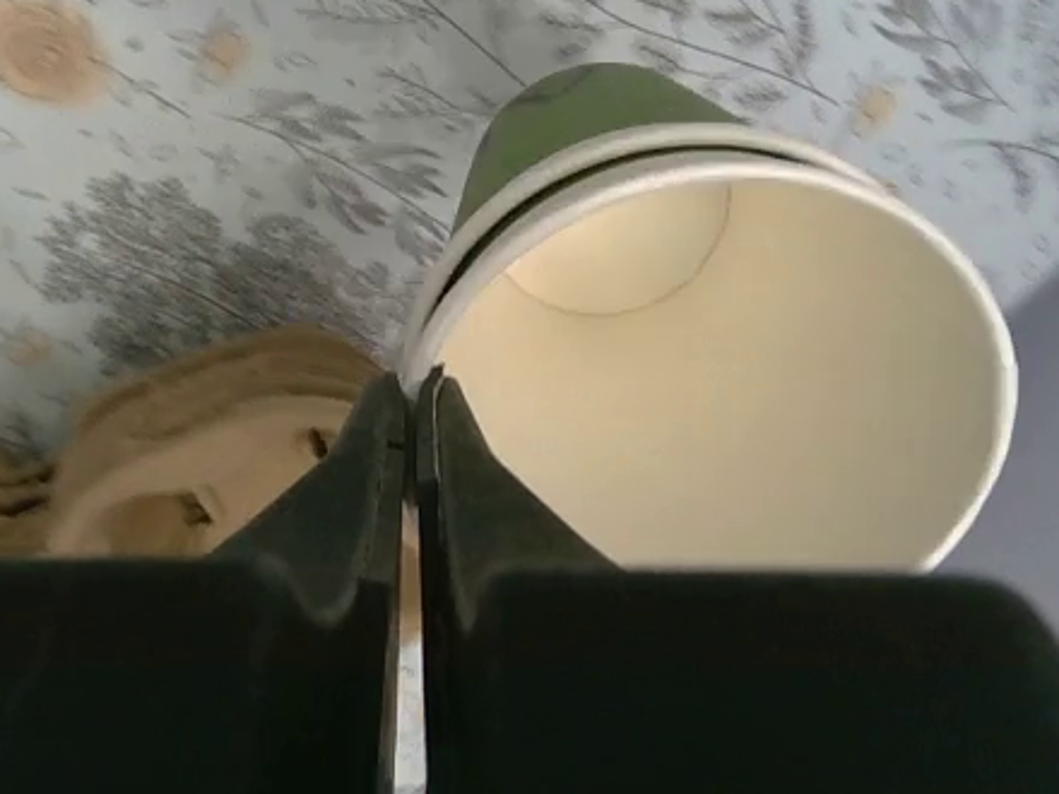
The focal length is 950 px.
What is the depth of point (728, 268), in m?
0.196
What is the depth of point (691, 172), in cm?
13.1
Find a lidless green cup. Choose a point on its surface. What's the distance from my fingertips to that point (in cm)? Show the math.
Where the fingertips would meet: at (415, 396), depth ≈ 14.9 cm
Lidless green cup: at (725, 350), depth ≈ 19.3 cm
Forward = object depth - fingertip depth = 19.3 - 14.9 = 4.4 cm
Right of the fingertips ≈ 6.3 cm
Down from the fingertips ≈ -0.4 cm
Distance = √(forward² + right² + down²) = √(4.4² + 6.3² + (-0.4)²) = 7.7 cm
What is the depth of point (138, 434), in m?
0.244
